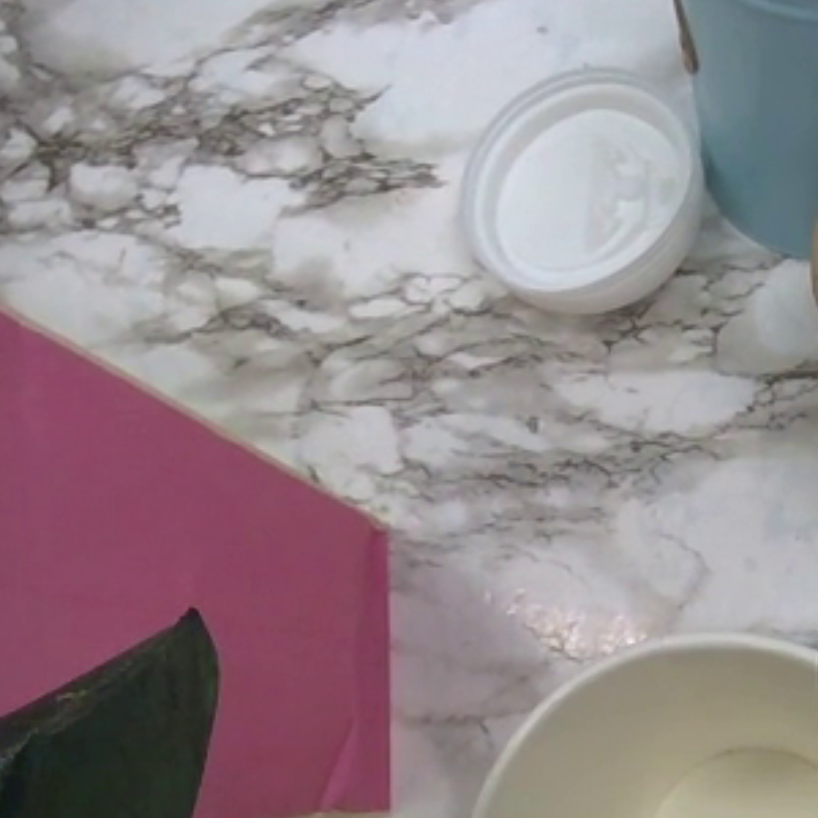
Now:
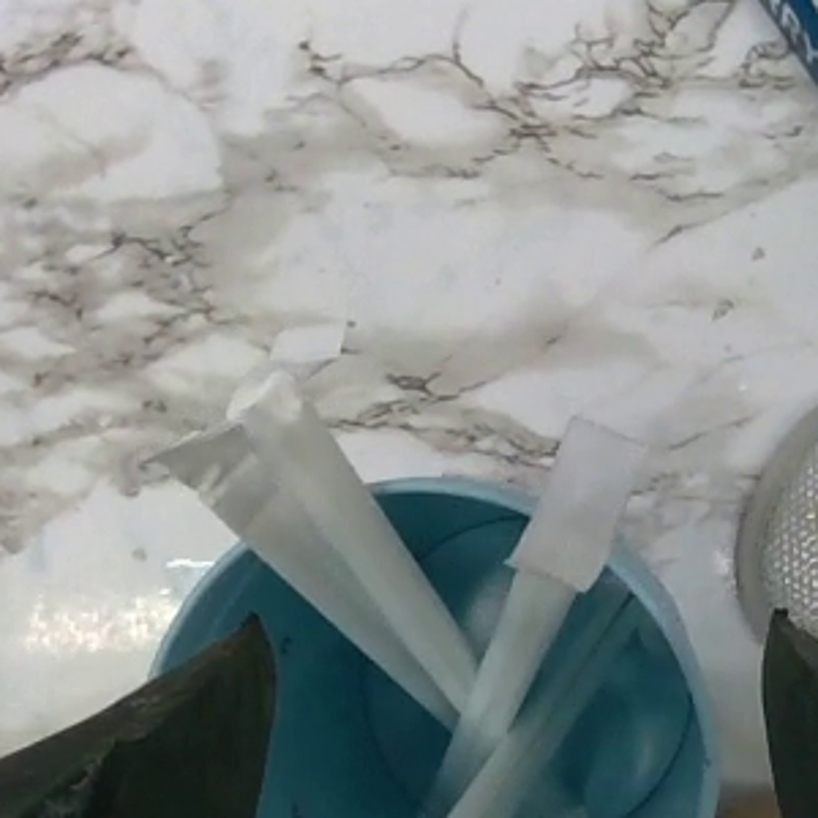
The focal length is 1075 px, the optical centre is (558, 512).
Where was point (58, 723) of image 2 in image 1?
[450, 139]
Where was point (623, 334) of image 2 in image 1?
out of view
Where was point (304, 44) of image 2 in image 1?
out of view
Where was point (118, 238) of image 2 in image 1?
out of view
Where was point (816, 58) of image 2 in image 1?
out of view
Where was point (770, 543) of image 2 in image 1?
out of view
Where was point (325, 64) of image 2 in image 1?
out of view
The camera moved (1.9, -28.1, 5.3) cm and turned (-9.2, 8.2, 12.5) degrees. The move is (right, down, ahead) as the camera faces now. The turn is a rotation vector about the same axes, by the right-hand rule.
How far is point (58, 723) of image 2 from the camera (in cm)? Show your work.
In image 1: (450, 139)
Lens distortion: small
Corrected for the turn = (450, 139) rotated by (9.2, -8.2, -12.5) degrees = (171, -28)
Parallax in y = -28 - 723 = -751 px
Pixels from centre = -28 - 512 = -540 px
Depth = (focal length * move down - pixels from centre * move ahead) / parallax = (1075 * (-28.1) - (-540) * 5.3) / (-751) = (-30207.5 - (-2862)) / (-751) = -27345.5 / (-751) = 36.4 cm
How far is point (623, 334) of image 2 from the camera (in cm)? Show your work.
In image 1: out of view, so can't triangulate
Depth: about 34.9 cm
